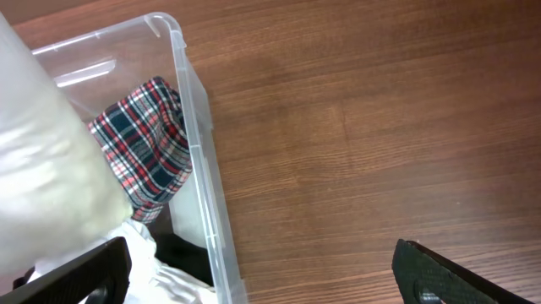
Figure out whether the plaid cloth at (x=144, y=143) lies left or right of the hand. left
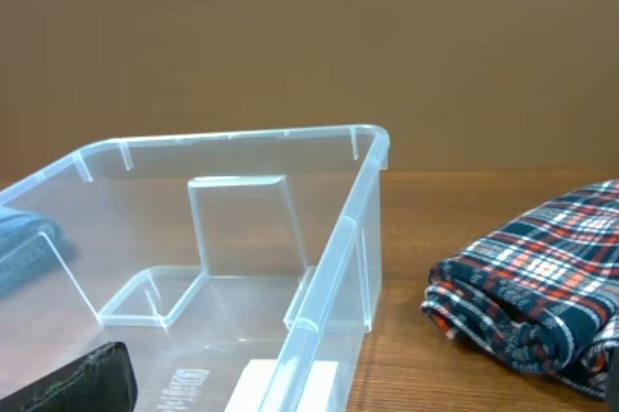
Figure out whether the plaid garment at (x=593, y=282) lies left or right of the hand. right
